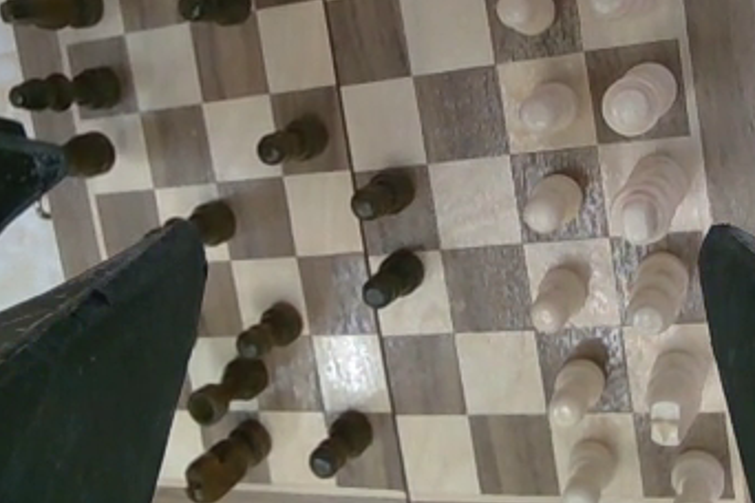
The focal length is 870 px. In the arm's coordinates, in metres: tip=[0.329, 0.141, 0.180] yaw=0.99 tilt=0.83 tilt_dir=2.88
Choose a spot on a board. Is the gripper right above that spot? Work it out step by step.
Board: pixel (394, 47)
Spot straight below the gripper: (600, 150)
Error right in the picture ≈ -0.071 m
Error up in the picture ≈ 0.032 m
Picture right, in the arm's axes = (cos(yaw), sin(yaw)) = (cos(0.99), sin(0.99)) = (0.549, 0.836)
Picture up, in the arm's axes = (-sin(yaw), cos(yaw)) = (-0.836, 0.549)
Move = error right · picture right + error up · picture up = -0.071 · (0.549, 0.836) + 0.032 · (-0.836, 0.549) = (-0.066, -0.042) m
Target = tip + move = (0.329, 0.141) + (-0.066, -0.042) = (0.263, 0.099) m
Length of the move = √((-0.066)² + (-0.042)²) = 0.078 m
Lined up (within 0.02 m)? 0.078 ≥ 0.02, so no
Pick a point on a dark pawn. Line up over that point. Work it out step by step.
Dark pawn: pixel (349, 437)
Spot straight below the gripper: (600, 150)
Error right in the picture ≈ -0.088 m
Error up in the picture ≈ -0.109 m
Picture right, in the arm's axes = (cos(yaw), sin(yaw)) = (cos(0.99), sin(0.99)) = (0.549, 0.836)
Picture up, in the arm's axes = (-sin(yaw), cos(yaw)) = (-0.836, 0.549)
Move = error right · picture right + error up · picture up = -0.088 · (0.549, 0.836) + (-0.109) · (-0.836, 0.549) = (0.043, -0.133) m
Target = tip + move = (0.329, 0.141) + (0.043, -0.133) = (0.372, 0.008) m
Length of the move = √(0.043² + (-0.133)²) = 0.140 m
Lined up before the move (within 0.02 m)? 0.140 ≥ 0.02, so no
